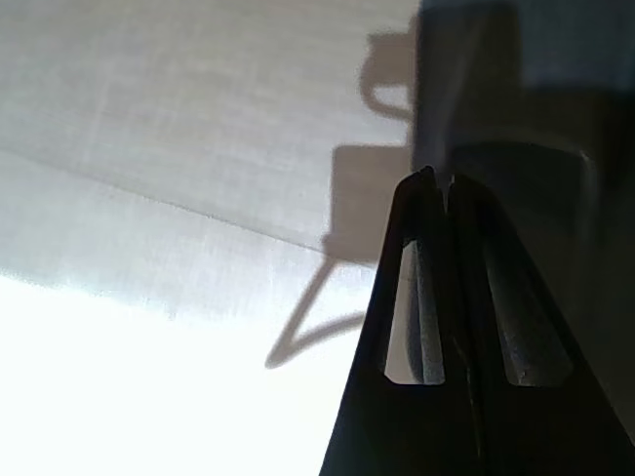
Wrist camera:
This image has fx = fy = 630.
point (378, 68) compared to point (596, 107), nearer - point (596, 107)
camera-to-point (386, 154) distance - 13.1in
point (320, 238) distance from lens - 13.6in
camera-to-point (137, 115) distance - 14.3in
